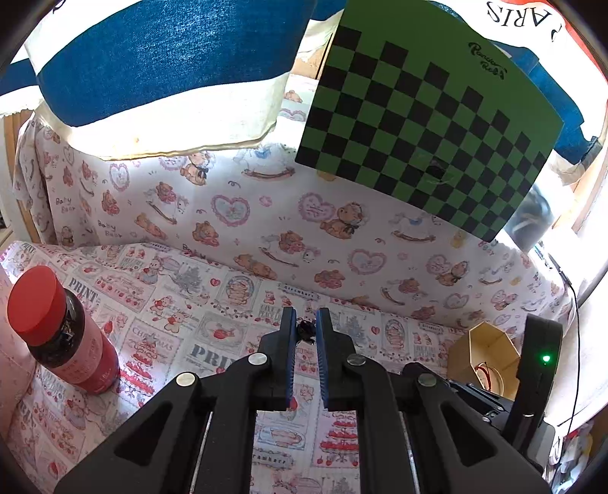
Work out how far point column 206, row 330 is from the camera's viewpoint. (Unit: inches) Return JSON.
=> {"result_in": 7.1}
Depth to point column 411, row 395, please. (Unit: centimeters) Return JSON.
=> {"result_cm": 6.4}
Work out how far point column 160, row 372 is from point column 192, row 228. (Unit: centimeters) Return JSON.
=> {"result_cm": 13.9}
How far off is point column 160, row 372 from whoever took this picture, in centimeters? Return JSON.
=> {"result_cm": 14.1}
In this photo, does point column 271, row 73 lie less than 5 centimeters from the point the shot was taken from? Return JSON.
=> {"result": false}
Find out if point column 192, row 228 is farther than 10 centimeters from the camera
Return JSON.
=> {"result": true}
